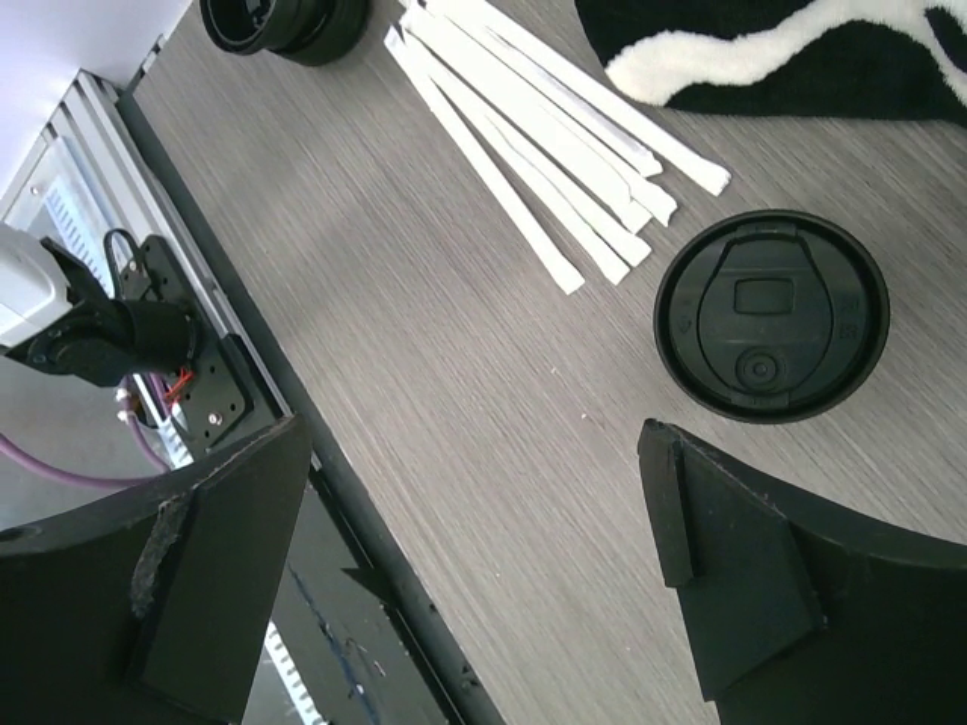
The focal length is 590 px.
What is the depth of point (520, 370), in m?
0.39
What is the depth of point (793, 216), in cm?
23.4
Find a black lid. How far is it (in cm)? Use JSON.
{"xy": [774, 302], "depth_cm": 23.1}
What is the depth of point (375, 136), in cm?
43.8
